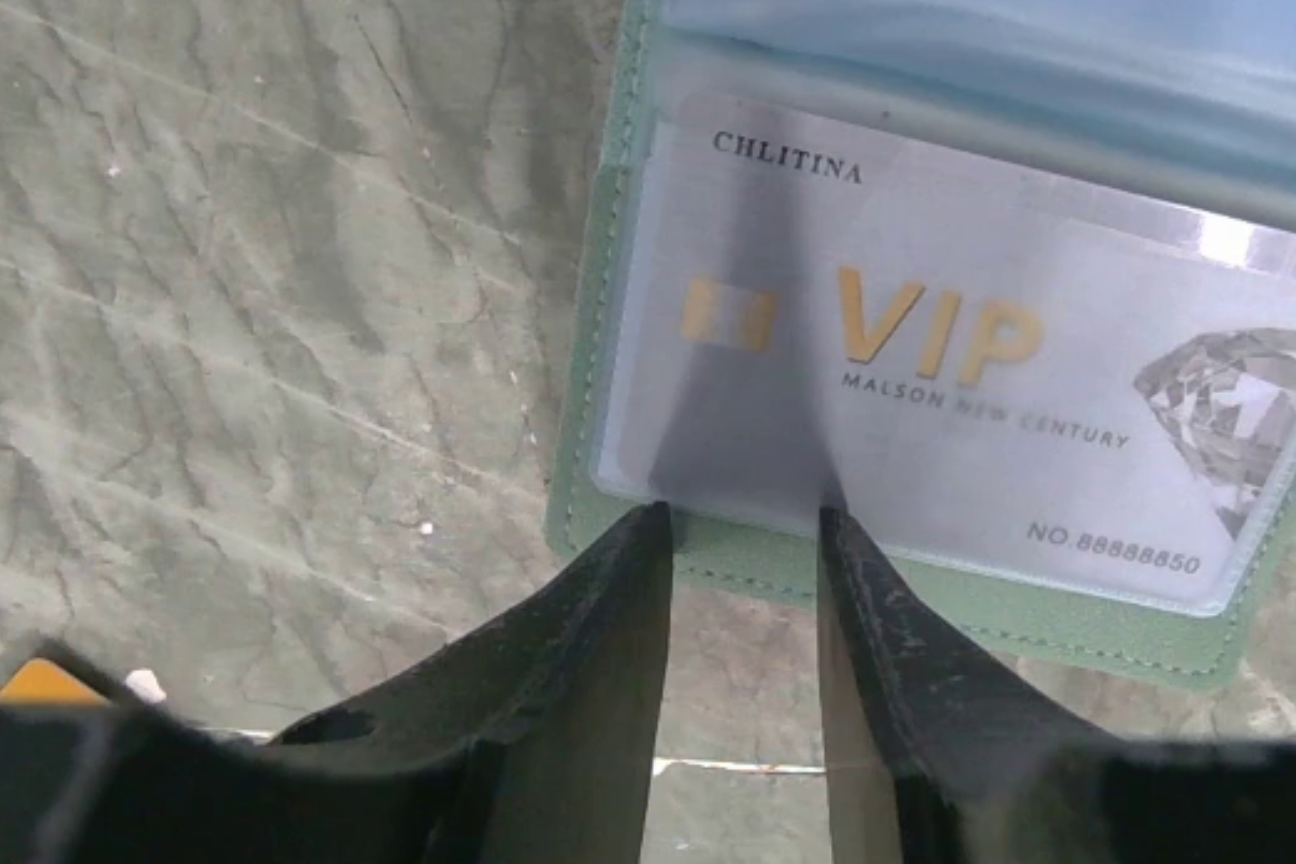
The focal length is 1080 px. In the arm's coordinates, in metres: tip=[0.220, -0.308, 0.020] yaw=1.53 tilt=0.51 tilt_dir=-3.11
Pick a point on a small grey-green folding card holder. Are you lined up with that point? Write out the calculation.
Small grey-green folding card holder: at (1063, 53)
Going straight down, the gripper lands at: (743, 526)
Gap right in the image ≈ 0.036 m
Gap up in the image ≈ 0.065 m
Image right, in the arm's axes = (cos(yaw), sin(yaw)) = (cos(1.53), sin(1.53)) = (0.041, 0.999)
Image up, in the arm's axes = (-sin(yaw), cos(yaw)) = (-0.999, 0.041)
Move = gap right × image right + gap up × image up = 0.036 × (0.041, 0.999) + 0.065 × (-0.999, 0.041) = (-0.063, 0.039) m
Target = tip + move = (0.220, -0.308) + (-0.063, 0.039) = (0.157, -0.269) m
Length of the move = √((-0.063)² + 0.039²) = 0.074 m
Lined up (within 0.02 m)? 0.074 ≥ 0.02, so no
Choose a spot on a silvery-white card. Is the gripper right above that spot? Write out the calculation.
Silvery-white card: at (984, 348)
Going straight down, the gripper lands at: (743, 526)
Gap right in the image ≈ 0.031 m
Gap up in the image ≈ 0.028 m
Image right, in the arm's axes = (cos(yaw), sin(yaw)) = (cos(1.53), sin(1.53)) = (0.041, 0.999)
Image up, in the arm's axes = (-sin(yaw), cos(yaw)) = (-0.999, 0.041)
Move = gap right × image right + gap up × image up = 0.031 × (0.041, 0.999) + 0.028 × (-0.999, 0.041) = (-0.027, 0.032) m
Target = tip + move = (0.220, -0.308) + (-0.027, 0.032) = (0.193, -0.276) m
Length of the move = √((-0.027)² + 0.032²) = 0.042 m
Lined up (within 0.02 m)? 0.042 ≥ 0.02, so no
